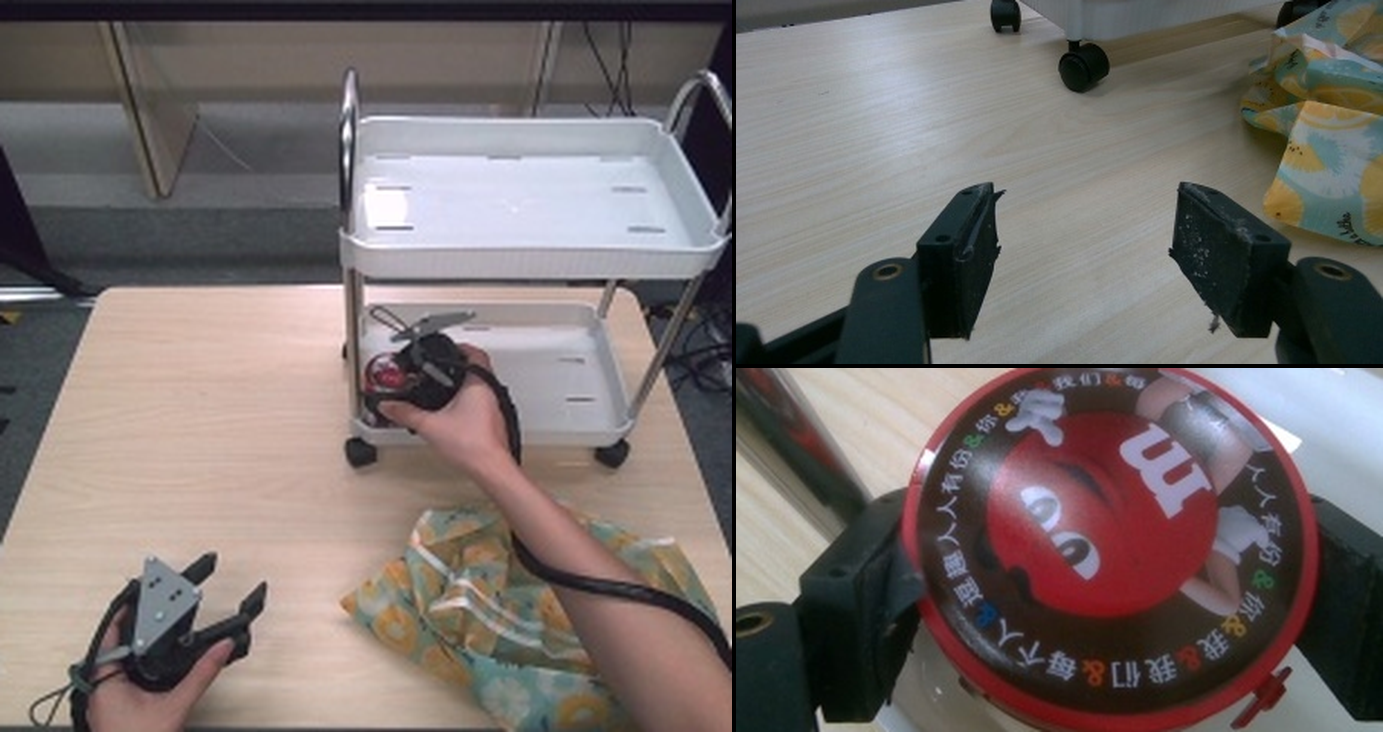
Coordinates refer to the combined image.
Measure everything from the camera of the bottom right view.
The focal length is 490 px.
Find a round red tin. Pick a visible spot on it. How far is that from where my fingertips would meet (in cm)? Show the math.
Where the fingertips would meet: pixel (1088, 510), depth ≈ 11.2 cm
Round red tin: pixel (1112, 540), depth ≈ 7.6 cm
Forward = object depth - fingertip depth = 7.6 - 11.2 = -3.6 cm
Right of the fingertips ≈ 0.1 cm
Down from the fingertips ≈ 0.2 cm
Straight-line distance = √(forward² + right² + down²) = √((-3.6)² + 0.1² + 0.2²) = 3.6 cm
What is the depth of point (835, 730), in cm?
16.9
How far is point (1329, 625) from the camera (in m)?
0.079
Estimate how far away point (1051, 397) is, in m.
0.087
